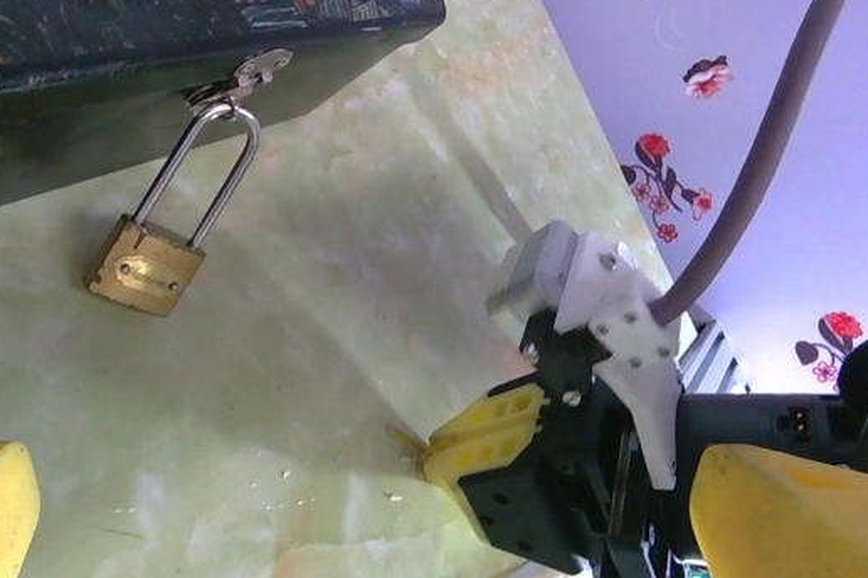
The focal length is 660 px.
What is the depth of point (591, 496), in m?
0.231
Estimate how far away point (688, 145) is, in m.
0.681
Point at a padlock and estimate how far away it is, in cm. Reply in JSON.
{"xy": [143, 267], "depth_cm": 20.6}
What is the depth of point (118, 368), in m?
0.208
